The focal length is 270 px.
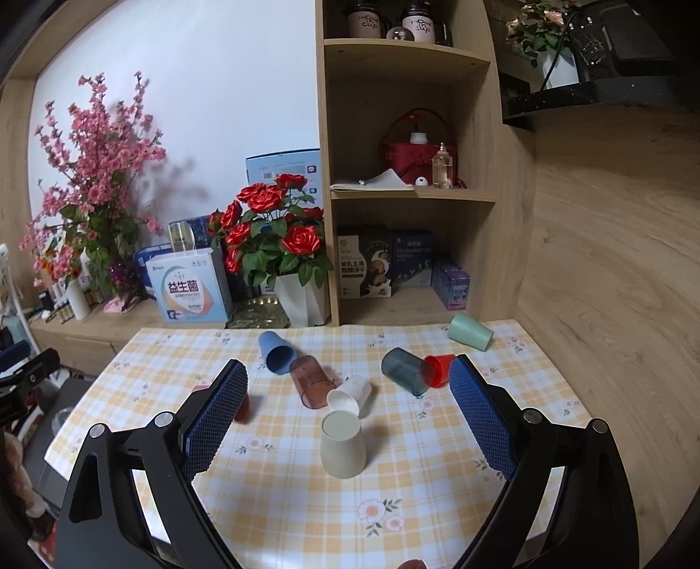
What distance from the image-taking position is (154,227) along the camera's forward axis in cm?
83.9

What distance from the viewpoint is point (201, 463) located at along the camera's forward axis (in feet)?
0.21

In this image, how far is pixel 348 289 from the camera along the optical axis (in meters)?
0.91

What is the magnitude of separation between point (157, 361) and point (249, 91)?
0.96 meters

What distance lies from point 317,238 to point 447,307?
49.4cm

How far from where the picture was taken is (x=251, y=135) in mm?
830

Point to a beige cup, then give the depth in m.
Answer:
(342, 446), 0.310 m

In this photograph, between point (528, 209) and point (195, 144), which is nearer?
point (528, 209)

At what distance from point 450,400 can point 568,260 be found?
422 millimetres

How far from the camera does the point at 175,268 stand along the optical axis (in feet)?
2.43

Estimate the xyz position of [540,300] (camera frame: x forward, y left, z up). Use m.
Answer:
(0.584, -0.523, -0.026)

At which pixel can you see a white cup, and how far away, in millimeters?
(350, 395), 437 millimeters

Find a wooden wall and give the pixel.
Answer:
(613,262)

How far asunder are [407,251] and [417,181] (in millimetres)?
279

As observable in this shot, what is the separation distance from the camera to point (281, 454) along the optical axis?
0.38 m

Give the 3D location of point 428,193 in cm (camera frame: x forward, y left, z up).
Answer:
(57.5, -19.1, 22.4)

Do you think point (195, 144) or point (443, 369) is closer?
point (443, 369)

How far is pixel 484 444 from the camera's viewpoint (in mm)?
73

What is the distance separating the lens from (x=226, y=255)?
840 mm

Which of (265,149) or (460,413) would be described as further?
(265,149)
